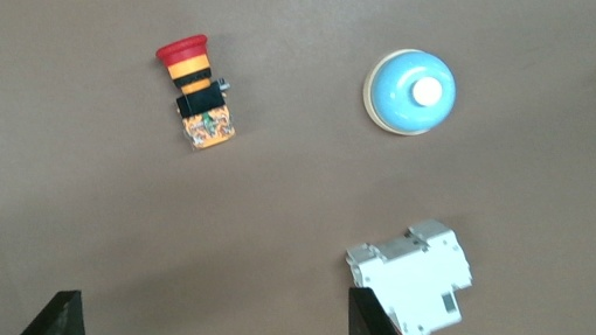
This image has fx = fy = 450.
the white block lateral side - right
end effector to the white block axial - 0.152 meters
